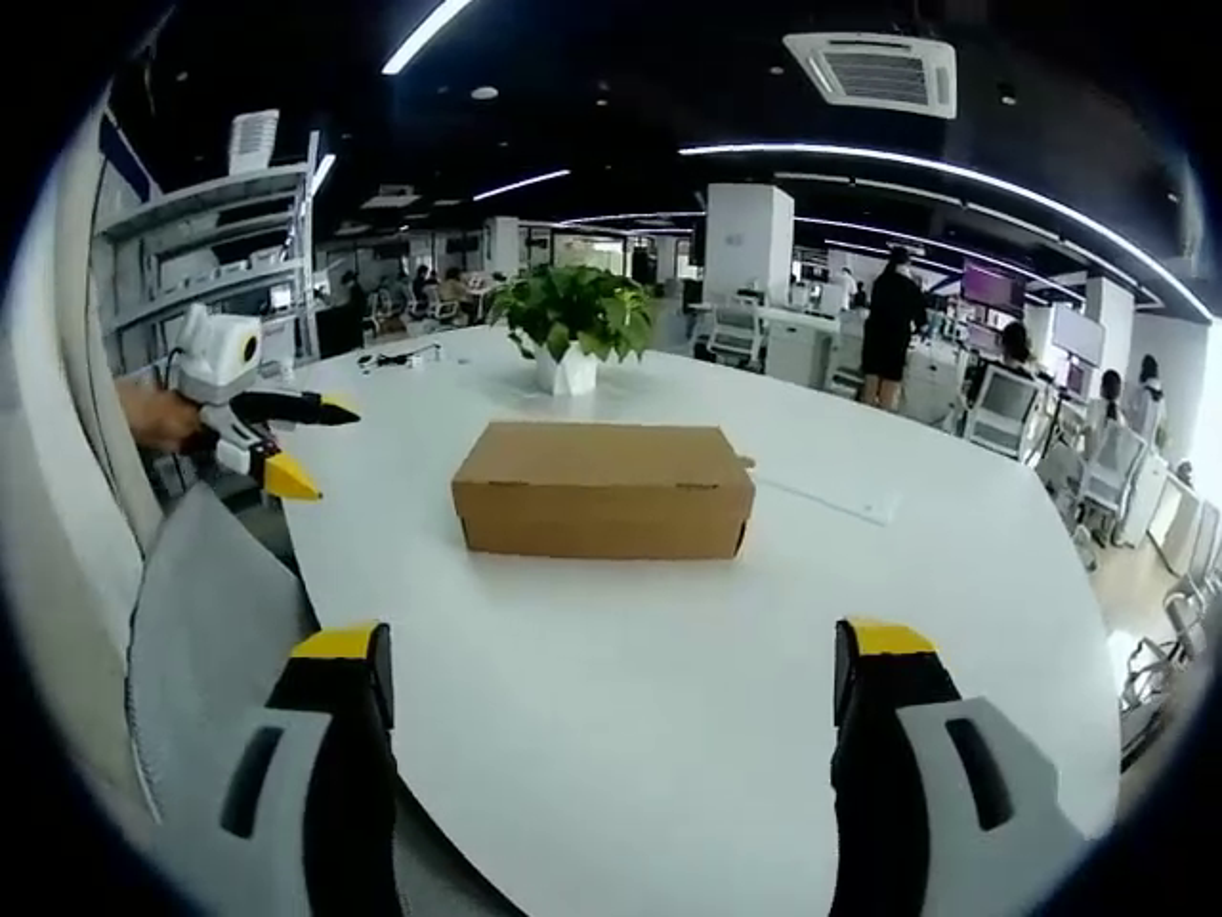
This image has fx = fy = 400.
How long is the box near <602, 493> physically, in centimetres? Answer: about 29.6 centimetres
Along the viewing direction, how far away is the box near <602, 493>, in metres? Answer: about 0.373 metres
